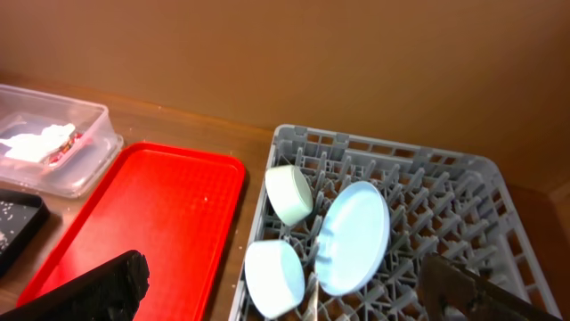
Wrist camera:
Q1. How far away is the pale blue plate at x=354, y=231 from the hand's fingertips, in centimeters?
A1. 43.0 cm

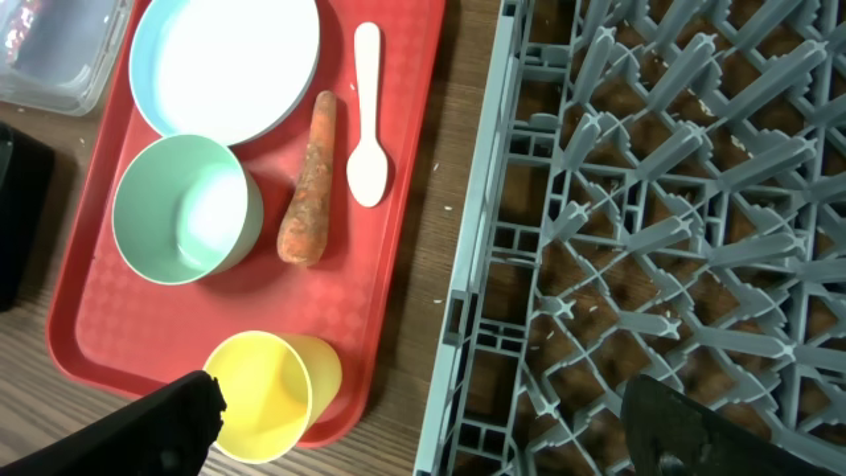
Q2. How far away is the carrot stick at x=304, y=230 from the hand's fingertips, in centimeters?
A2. 24.2 cm

